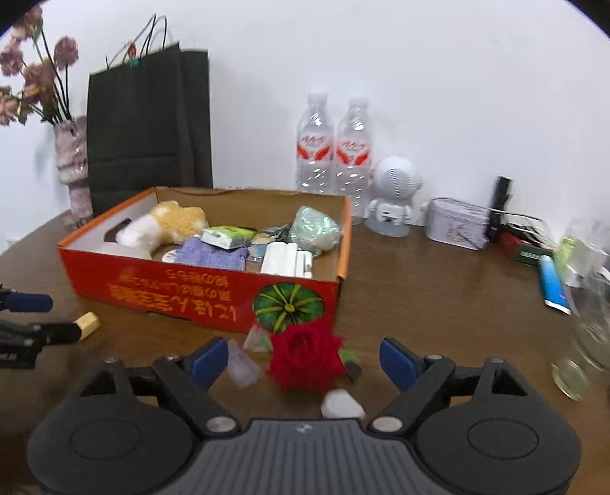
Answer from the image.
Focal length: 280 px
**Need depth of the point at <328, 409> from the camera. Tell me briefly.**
About 178 mm from the camera.

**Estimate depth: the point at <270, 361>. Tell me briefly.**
It's about 203 mm away.

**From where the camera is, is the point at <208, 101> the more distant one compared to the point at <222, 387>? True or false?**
True

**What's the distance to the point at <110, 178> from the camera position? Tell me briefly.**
Roughly 428 mm from the viewpoint.

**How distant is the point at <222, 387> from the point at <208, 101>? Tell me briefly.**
Best guess: 494 mm.

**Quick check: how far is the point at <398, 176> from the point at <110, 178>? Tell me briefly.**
Approximately 524 mm.

